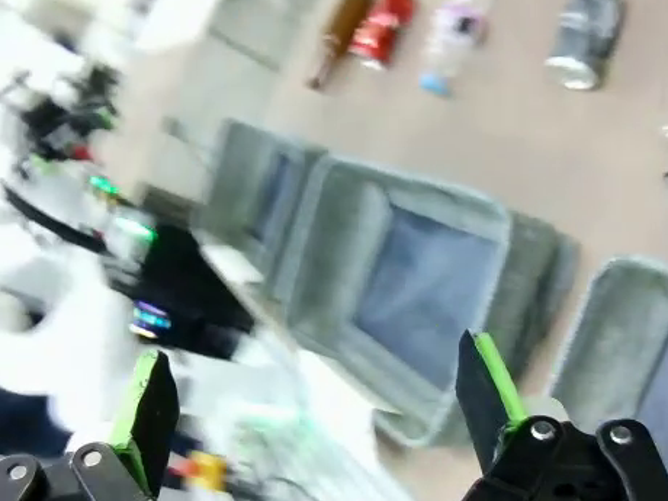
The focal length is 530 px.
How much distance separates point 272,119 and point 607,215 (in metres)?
0.723

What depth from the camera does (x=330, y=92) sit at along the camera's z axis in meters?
0.872

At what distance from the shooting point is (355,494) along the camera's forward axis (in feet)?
2.454

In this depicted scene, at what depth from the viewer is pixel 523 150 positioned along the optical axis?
53.3 cm

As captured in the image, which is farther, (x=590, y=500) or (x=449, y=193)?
(x=449, y=193)

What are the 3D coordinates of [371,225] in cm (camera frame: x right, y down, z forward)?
(4.6, -3.0, 65.3)

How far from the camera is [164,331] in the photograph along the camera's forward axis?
2.575 metres

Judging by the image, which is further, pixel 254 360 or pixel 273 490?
pixel 254 360

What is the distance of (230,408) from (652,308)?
743 millimetres

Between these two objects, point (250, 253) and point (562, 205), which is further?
point (250, 253)

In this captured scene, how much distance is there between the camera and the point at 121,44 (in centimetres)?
485.3

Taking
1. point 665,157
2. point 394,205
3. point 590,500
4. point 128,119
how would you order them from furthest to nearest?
1. point 128,119
2. point 394,205
3. point 665,157
4. point 590,500

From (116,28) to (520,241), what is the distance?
17.912 ft

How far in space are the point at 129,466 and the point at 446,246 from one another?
1.659 feet

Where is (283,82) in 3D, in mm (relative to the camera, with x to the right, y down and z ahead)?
(-98, -337, 1019)

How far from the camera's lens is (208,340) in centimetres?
264.4

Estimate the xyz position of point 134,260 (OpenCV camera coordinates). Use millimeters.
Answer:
(-721, 40, 1820)

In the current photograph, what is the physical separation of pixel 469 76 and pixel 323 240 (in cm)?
27.6

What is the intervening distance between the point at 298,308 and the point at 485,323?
0.294 metres

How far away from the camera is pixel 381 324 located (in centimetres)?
61.9

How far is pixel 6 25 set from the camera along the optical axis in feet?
13.601

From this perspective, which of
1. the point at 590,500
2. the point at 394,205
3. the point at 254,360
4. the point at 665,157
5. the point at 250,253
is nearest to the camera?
the point at 590,500

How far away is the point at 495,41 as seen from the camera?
1.978ft
